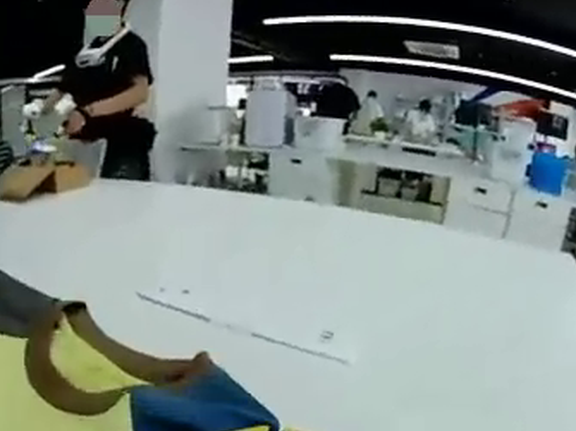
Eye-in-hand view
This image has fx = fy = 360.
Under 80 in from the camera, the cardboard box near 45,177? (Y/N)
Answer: Y
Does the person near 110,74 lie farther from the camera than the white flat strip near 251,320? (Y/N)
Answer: Y
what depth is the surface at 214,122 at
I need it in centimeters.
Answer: approx. 256.7 cm
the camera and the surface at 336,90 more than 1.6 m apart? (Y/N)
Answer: Y
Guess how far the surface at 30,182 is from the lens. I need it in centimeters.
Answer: approx. 99.0 cm
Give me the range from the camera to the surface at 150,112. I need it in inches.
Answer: approx. 100.9 in
